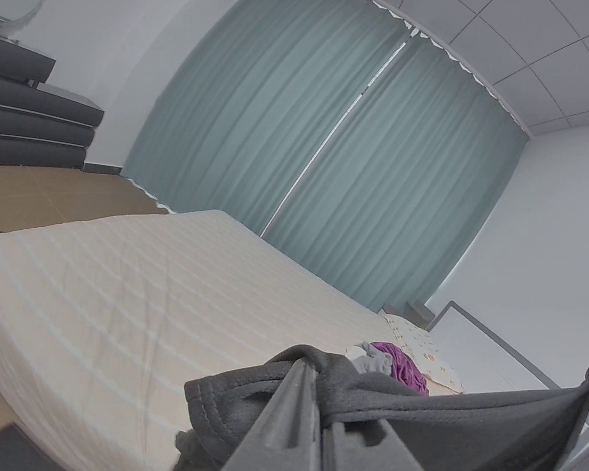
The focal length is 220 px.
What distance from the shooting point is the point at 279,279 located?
1.148m

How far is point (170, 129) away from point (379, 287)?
8.133 feet

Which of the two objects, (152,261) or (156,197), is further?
(156,197)

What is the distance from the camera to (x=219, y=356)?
0.486m

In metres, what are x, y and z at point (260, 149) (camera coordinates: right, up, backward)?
(-0.296, 0.732, -1.841)

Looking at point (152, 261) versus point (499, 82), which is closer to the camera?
point (152, 261)

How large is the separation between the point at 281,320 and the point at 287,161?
1396 mm

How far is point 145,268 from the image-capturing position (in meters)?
0.591

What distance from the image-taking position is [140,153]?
1.942 metres

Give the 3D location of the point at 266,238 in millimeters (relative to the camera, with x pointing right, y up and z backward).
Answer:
(-248, -21, -1949)

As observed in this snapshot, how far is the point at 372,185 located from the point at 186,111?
1.822 m

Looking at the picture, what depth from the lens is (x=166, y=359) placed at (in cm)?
39.1

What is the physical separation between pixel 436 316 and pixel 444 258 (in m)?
0.565

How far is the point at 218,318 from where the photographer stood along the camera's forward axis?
611 millimetres

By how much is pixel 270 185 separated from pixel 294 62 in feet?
3.720

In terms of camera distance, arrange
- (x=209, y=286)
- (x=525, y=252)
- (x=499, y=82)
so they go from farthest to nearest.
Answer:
1. (x=499, y=82)
2. (x=525, y=252)
3. (x=209, y=286)

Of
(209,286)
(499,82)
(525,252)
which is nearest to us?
(209,286)

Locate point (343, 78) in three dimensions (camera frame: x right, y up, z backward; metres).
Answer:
(0.388, 1.383, -1.678)

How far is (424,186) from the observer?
1.747 meters

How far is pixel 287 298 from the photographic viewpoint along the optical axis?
1.004 metres

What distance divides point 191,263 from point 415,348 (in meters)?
1.318

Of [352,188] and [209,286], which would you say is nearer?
[209,286]

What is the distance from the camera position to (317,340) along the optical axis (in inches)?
31.91
